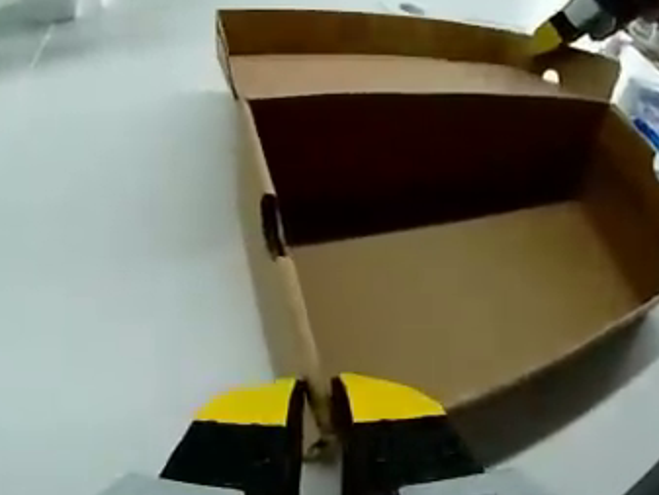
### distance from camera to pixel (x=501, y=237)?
262 mm.

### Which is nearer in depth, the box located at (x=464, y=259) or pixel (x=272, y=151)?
Pixel (x=272, y=151).

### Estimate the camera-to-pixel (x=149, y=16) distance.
404 mm.

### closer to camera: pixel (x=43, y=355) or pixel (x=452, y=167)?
Pixel (x=43, y=355).

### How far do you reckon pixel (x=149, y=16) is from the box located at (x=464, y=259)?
439 mm.

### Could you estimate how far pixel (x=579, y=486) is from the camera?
181 mm.

